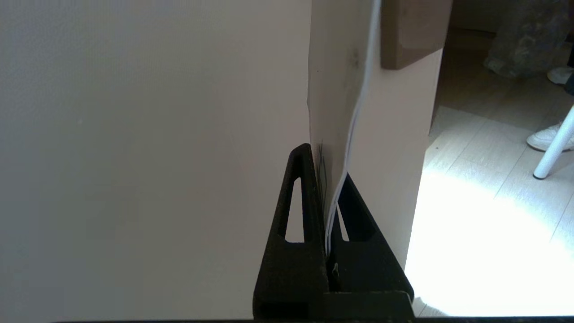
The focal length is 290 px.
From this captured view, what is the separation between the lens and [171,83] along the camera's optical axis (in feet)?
0.679

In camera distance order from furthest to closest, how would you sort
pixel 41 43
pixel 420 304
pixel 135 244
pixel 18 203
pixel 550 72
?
pixel 550 72, pixel 420 304, pixel 135 244, pixel 18 203, pixel 41 43

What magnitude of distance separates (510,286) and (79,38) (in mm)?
1196

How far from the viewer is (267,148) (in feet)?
0.950

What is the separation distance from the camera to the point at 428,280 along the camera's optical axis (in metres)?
0.972

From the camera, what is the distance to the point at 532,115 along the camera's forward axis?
136.3cm

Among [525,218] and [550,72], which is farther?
[550,72]

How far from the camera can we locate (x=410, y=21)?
0.912ft

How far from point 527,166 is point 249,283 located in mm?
1310

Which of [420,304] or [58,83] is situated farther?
[420,304]

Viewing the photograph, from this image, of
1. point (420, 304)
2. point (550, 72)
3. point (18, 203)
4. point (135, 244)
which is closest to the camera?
point (18, 203)

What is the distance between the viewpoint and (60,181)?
0.662ft

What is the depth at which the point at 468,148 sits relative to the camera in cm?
130.6

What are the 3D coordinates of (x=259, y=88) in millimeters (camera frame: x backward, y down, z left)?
(-248, -68, 24)

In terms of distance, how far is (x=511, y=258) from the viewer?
966 mm

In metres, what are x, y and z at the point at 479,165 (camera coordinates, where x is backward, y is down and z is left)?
(-1.233, -0.011, -0.820)

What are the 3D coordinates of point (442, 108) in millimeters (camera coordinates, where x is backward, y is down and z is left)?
(-1513, -313, -814)

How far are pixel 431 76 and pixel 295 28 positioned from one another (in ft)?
0.752

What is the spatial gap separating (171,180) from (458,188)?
4.030 feet

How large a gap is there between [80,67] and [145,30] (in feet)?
0.146

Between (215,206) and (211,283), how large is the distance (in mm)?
124

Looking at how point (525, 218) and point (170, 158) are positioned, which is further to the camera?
point (525, 218)

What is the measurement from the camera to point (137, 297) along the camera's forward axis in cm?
29.8
